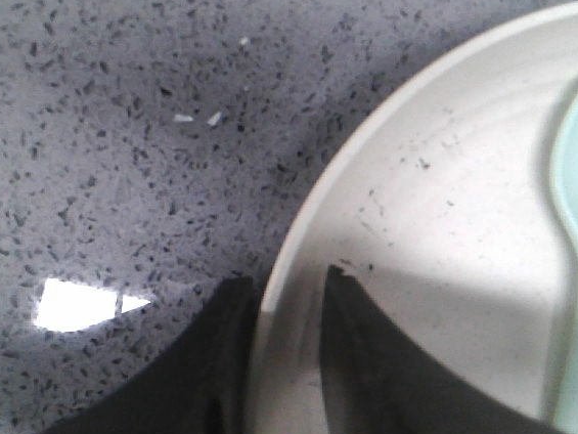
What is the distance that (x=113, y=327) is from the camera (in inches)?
5.02

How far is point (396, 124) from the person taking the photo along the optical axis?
4.91 inches

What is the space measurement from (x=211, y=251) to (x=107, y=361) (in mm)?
37

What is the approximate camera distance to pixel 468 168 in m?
0.135

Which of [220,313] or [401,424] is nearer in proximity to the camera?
[401,424]

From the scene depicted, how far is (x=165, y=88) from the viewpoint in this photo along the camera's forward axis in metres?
0.129

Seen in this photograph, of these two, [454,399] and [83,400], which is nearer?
[454,399]

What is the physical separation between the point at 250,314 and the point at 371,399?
0.043m

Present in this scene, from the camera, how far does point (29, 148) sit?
4.94 inches

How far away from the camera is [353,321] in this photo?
0.096 meters

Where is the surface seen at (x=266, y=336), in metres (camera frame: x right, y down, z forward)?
(-0.005, 0.028, 0.119)

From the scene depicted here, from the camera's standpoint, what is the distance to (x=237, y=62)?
0.131 m

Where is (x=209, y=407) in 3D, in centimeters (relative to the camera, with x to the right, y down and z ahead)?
(-1.2, 2.8, 7.6)

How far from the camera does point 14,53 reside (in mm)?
125

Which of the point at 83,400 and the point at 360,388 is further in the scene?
the point at 83,400

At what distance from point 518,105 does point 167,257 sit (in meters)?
0.100

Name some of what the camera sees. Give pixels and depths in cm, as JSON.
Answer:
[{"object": "plate", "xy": [450, 210], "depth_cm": 13.6}]

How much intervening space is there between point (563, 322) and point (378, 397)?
0.094 meters
